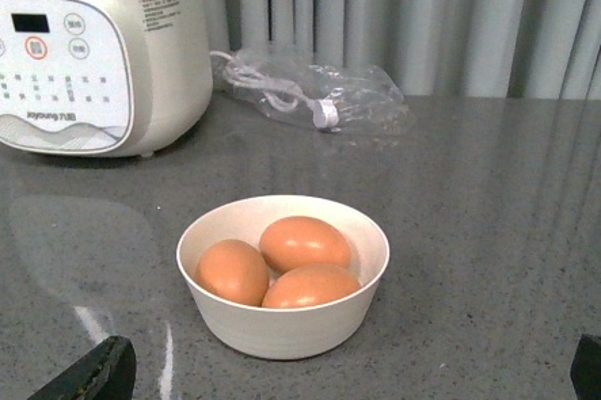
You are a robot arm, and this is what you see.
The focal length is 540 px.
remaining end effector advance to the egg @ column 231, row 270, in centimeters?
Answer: About 16.7 centimeters.
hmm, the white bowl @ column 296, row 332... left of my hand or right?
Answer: Left!
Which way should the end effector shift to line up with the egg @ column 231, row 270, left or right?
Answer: For the egg @ column 231, row 270, it's left.
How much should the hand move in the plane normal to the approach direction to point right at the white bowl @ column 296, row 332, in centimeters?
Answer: It's 1.0 centimeters to the left and 10.9 centimeters down.
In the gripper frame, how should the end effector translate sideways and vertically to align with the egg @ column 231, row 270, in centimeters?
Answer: The alignment correction needed for the egg @ column 231, row 270 in the end effector's frame is 4.6 centimeters to the left and 9.6 centimeters down.
